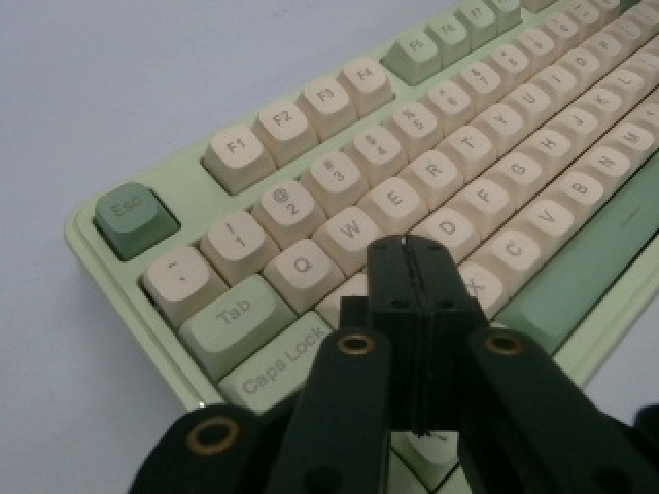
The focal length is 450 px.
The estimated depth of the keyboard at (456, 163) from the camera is 16 cm.
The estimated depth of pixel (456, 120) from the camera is 16 cm.
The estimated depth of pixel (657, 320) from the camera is 15 cm.
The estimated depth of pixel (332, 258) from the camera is 13 cm.
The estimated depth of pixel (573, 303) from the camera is 13 cm.
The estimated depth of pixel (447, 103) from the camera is 16 cm.
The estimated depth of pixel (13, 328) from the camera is 15 cm.
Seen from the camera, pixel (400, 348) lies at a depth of 8 cm.
